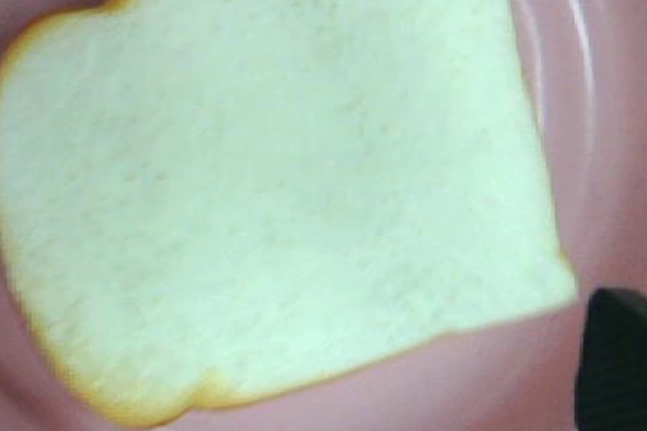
The Euclidean distance from the gripper fingertips to the slice is eight centimetres.
